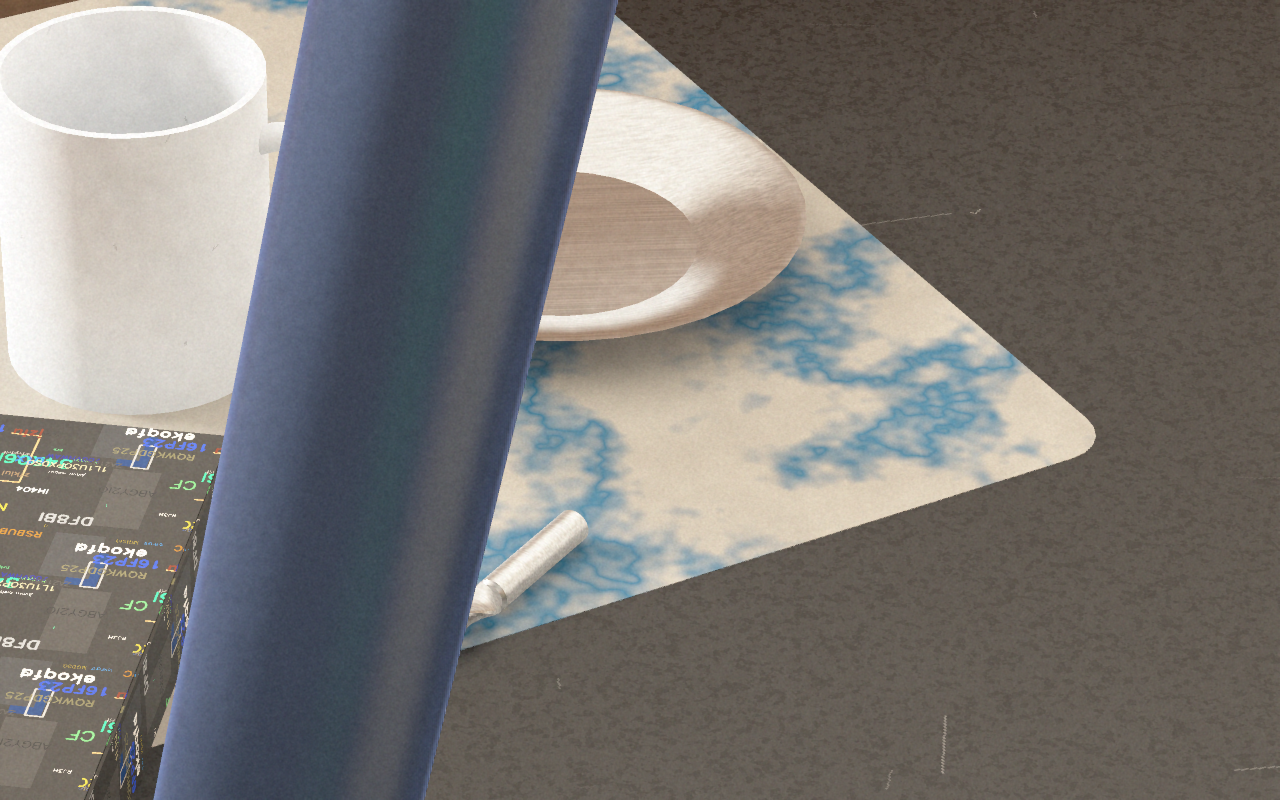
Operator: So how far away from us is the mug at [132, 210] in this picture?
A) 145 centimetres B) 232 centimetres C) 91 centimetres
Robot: A
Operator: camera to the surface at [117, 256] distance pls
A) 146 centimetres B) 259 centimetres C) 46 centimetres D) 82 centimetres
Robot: A
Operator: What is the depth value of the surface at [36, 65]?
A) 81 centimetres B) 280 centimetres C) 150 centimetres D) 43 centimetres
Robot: C
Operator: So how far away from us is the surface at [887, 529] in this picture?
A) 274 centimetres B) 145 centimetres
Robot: B
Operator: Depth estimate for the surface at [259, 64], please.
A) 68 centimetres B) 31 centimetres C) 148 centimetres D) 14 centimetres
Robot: C
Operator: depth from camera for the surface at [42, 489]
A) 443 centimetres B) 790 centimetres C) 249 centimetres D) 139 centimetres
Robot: D
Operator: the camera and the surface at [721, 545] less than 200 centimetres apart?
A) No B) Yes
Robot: B
